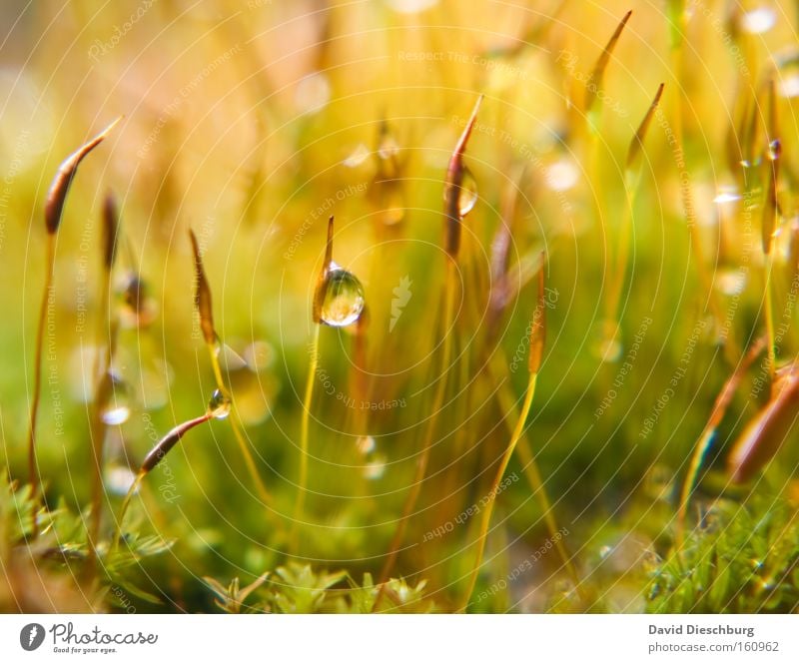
The plant stem near [429, 427], length end to end?
0.013m
How long is the curved moss stalk near [43, 313], as best you can tell?
0.015m
Estimate, in the real 3D scene, the distance from the plant stem near [429, 427] to the tiny water bead near [342, 298].
0.006m
